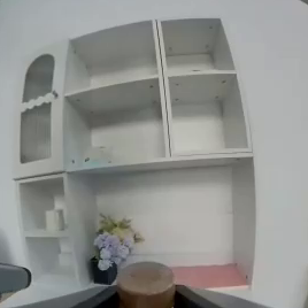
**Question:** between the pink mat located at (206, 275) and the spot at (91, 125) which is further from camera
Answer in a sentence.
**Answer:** My answer is the spot at (91, 125).

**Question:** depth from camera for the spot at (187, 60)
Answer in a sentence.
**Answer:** It's roughly 36.8 inches from the lens.

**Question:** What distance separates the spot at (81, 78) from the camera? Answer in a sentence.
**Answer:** It's 33.9 inches away.

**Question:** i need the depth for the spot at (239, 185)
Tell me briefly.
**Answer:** 27.1 inches from the camera.

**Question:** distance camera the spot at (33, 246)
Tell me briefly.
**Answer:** Somewhere near 25.4 inches.

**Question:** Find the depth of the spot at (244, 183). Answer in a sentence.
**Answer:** It's roughly 25.4 inches from the lens.

